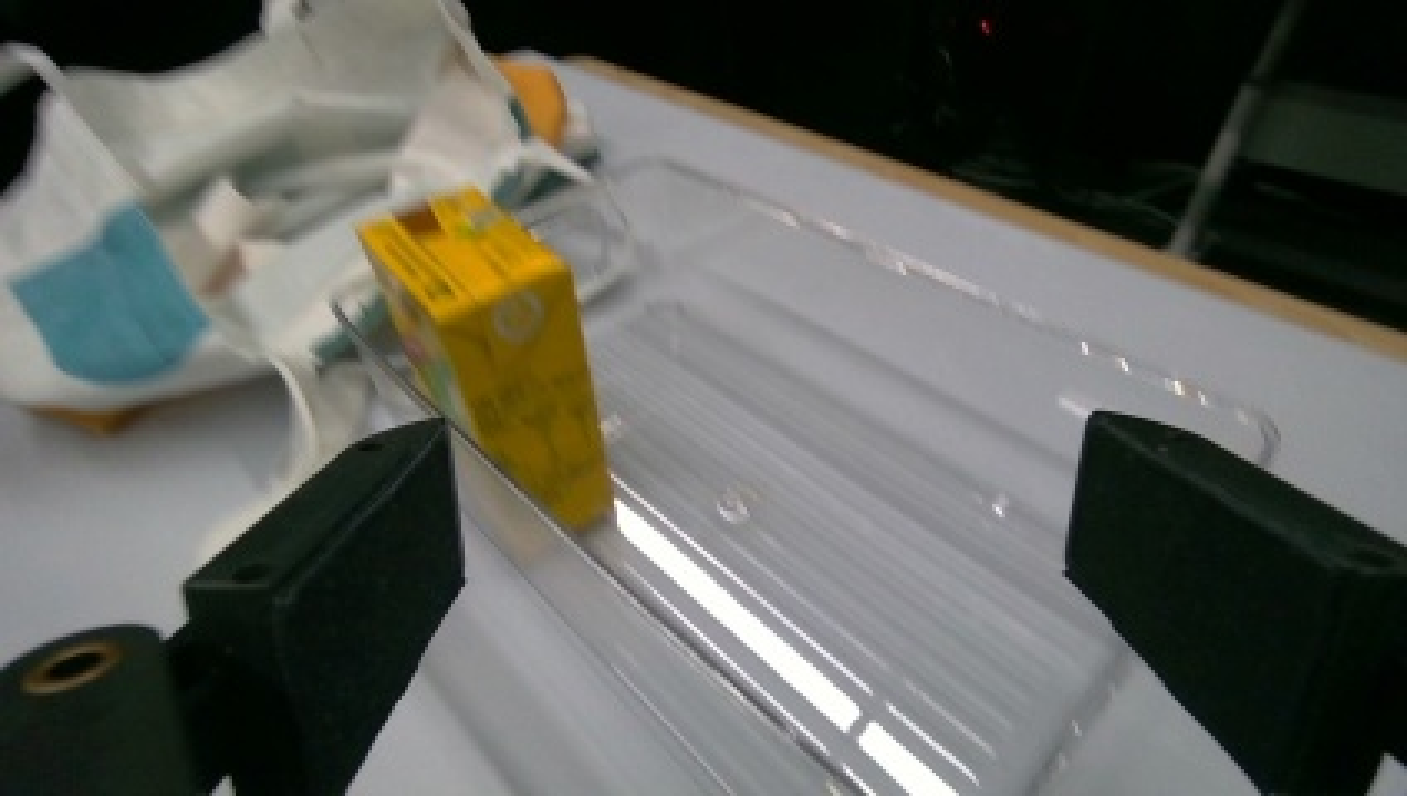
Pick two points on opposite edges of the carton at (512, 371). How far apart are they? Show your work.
True span ≈ 12.2 cm
Edge pixels: (441, 196), (576, 528)
Span in the image = sqrt((576 - 441)^2 + (528 - 196)^2) = 358 px
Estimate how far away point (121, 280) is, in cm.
29.0
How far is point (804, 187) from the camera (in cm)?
47.8
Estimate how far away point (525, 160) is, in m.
0.386
